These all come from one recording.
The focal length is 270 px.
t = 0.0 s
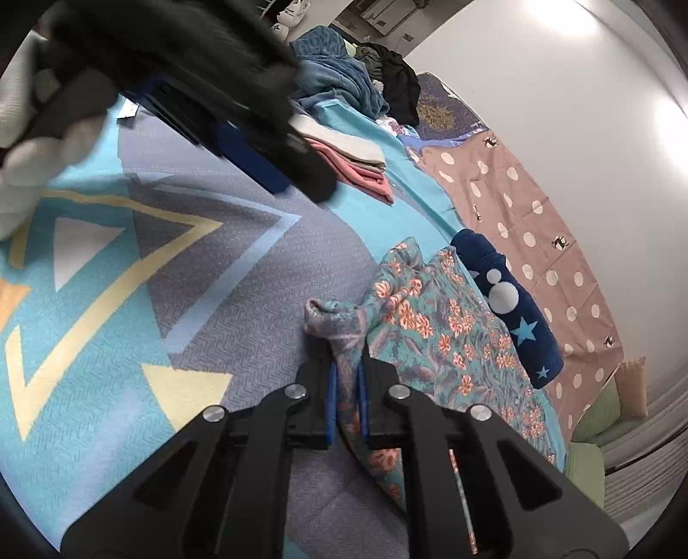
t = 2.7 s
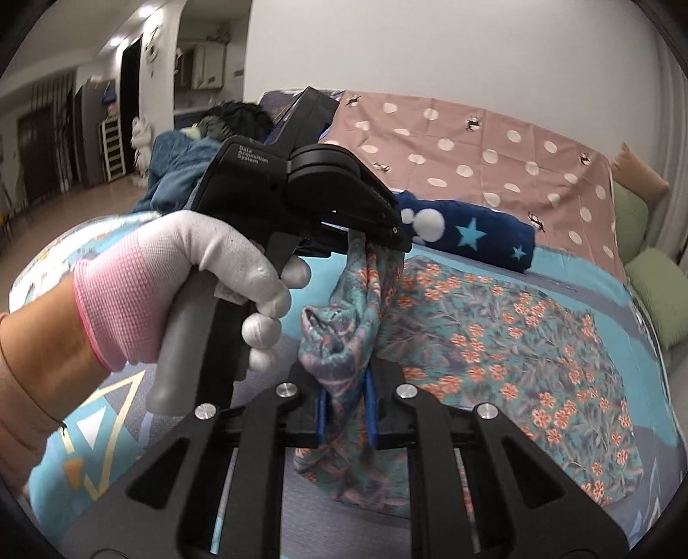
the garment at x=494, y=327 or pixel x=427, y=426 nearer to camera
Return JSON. {"result": "pixel x=427, y=426"}
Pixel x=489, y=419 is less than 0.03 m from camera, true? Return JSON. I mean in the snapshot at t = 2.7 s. {"result": false}
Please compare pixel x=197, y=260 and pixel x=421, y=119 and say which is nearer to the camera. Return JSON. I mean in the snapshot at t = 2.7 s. {"result": "pixel x=197, y=260"}
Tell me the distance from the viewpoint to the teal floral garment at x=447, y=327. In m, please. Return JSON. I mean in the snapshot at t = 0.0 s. {"result_m": 0.180}
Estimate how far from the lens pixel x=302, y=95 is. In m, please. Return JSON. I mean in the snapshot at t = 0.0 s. {"result_m": 0.645}
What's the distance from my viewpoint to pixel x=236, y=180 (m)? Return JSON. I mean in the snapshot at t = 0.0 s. {"result_m": 0.173}
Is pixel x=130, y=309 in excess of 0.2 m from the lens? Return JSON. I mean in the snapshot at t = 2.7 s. {"result": false}
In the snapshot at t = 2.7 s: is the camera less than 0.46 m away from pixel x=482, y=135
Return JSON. {"result": false}
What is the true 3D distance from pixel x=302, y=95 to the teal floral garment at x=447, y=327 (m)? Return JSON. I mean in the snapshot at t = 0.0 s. {"result_m": 0.755}
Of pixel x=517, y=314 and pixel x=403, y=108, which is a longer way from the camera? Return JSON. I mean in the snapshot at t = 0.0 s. {"result": "pixel x=403, y=108"}
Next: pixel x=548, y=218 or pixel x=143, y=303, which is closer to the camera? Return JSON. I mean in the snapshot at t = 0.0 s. {"result": "pixel x=143, y=303"}
